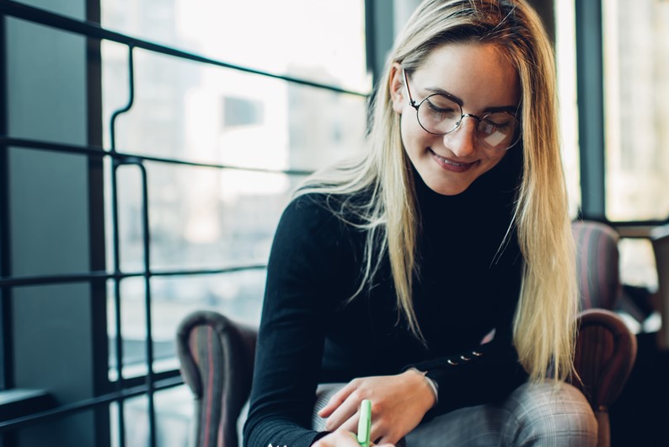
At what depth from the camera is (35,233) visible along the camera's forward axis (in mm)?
1855

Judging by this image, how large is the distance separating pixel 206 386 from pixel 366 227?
1.61ft

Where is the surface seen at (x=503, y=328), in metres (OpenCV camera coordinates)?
(0.32, 0.20, 1.44)

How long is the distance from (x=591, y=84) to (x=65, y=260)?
304 cm

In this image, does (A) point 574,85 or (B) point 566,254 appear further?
(A) point 574,85

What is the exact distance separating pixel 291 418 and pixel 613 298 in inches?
51.3

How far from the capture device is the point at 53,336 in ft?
6.11

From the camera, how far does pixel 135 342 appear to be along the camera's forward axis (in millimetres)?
2194

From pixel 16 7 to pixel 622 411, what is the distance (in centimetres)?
241

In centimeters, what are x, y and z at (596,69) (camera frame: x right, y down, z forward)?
(137, -81, 398)

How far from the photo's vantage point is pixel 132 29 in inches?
87.1

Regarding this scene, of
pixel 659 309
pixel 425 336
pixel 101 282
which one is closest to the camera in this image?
pixel 425 336

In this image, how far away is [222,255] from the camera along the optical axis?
8.13ft

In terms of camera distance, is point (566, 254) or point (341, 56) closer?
point (566, 254)

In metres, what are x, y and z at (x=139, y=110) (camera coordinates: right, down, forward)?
(-0.54, -0.32, 2.19)

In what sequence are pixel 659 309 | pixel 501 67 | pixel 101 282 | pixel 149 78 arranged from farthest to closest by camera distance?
pixel 659 309 > pixel 149 78 > pixel 101 282 > pixel 501 67

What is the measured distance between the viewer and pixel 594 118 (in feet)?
13.1

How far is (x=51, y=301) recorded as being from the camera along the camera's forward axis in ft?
6.14

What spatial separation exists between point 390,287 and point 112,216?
27.6 inches

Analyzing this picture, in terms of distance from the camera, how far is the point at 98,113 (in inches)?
74.1

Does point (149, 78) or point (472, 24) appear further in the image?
point (149, 78)

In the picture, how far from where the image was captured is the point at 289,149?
113 inches

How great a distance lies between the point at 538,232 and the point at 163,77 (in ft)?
4.43
